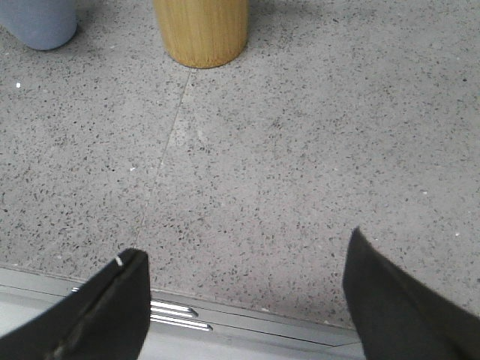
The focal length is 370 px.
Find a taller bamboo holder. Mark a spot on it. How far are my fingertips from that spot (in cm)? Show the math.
Where the fingertips would meet: at (247, 272), depth ≈ 11.7 cm
Taller bamboo holder: at (204, 31), depth ≈ 29.7 cm
Ahead = object depth - fingertip depth = 29.7 - 11.7 = 18.0 cm
Right of the fingertips ≈ -3.0 cm
Down from the fingertips ≈ -14.3 cm
Total distance = √(ahead² + right² + down²) = √(18.0² + (-3.0)² + (-14.3)²) = 23.2 cm
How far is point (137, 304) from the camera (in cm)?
10.4
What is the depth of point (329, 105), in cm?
31.2
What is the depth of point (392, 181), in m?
0.28
